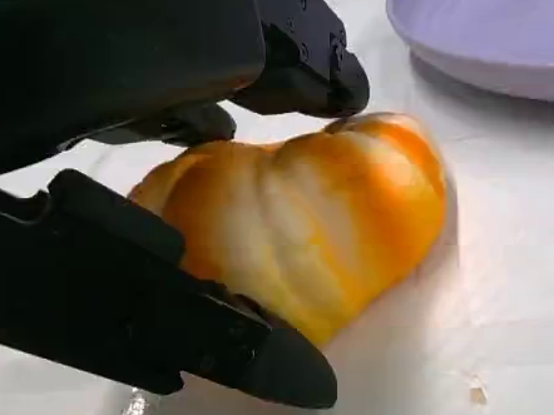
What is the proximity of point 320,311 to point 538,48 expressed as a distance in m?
0.15

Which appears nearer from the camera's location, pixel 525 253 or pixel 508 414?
pixel 508 414

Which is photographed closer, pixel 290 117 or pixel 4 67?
pixel 4 67

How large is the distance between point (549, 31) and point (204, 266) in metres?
0.18

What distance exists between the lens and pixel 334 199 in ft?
0.41

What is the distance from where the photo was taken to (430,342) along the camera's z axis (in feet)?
0.42

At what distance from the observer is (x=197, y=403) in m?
0.14

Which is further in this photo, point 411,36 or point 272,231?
point 411,36

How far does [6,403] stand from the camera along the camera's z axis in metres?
0.17

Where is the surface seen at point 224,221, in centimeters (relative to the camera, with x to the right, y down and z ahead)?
(-1.3, 0.3, 11.9)

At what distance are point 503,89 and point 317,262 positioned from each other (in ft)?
0.31

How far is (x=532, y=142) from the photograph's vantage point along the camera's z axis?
6.59 inches

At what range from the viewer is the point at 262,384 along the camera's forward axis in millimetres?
100

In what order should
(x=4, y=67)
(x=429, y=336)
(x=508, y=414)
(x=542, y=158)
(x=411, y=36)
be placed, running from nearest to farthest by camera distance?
(x=4, y=67)
(x=508, y=414)
(x=429, y=336)
(x=542, y=158)
(x=411, y=36)

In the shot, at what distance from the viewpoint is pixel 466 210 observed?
6.14 inches

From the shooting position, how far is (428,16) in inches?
9.17

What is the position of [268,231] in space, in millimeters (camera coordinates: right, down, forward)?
(-2, 6, 120)

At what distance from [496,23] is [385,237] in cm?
14.9

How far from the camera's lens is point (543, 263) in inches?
5.19

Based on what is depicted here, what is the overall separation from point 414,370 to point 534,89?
9.5 centimetres

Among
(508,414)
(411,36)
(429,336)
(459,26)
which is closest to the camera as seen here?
(508,414)

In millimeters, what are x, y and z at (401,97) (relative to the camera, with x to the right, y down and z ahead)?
(55, -49, 218)

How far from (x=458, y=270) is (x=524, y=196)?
0.112ft
